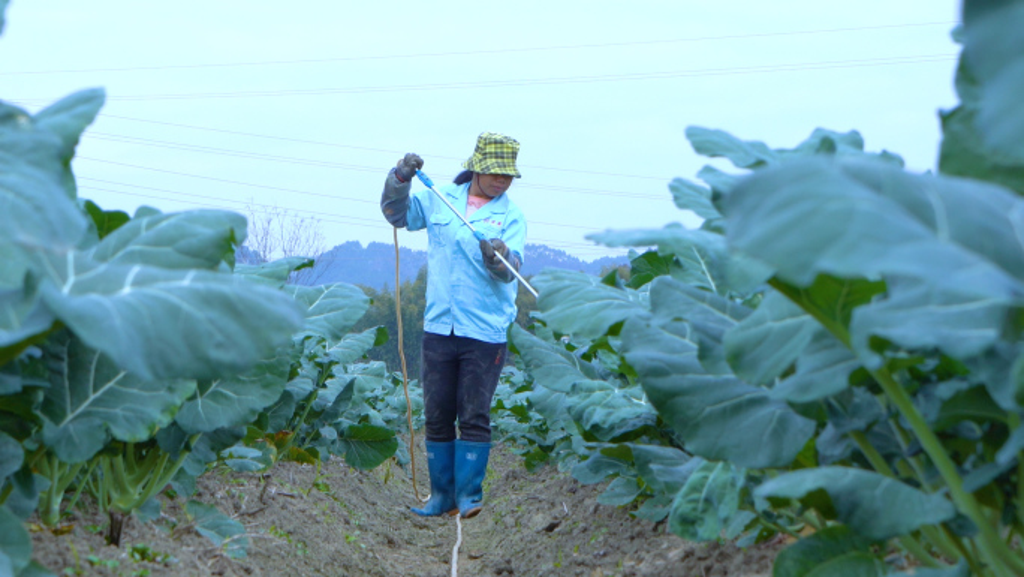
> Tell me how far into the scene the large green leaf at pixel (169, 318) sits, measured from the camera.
2.92 meters, roughly.
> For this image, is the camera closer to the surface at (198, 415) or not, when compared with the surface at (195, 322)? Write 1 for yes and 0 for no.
0
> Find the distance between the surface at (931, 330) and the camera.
It's 2.80 meters away.
